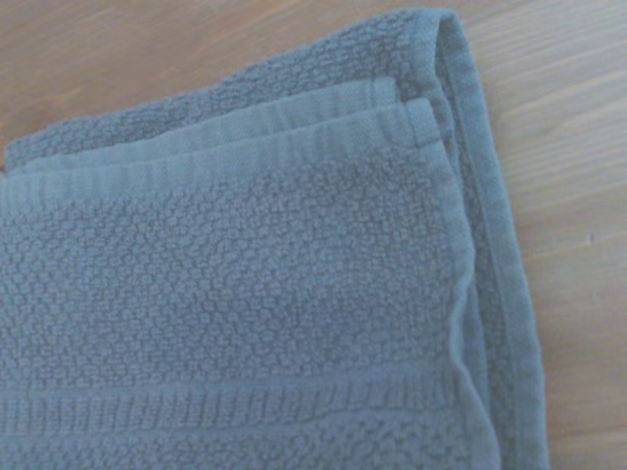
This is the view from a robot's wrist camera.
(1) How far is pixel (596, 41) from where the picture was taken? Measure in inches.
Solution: ~7.8 in
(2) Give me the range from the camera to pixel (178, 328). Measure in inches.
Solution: ~8.4 in
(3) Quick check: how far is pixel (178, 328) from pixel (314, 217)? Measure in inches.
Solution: ~2.5 in
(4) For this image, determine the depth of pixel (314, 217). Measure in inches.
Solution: ~7.9 in
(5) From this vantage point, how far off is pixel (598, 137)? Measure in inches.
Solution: ~7.7 in
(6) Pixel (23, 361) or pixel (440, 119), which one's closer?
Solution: pixel (440, 119)
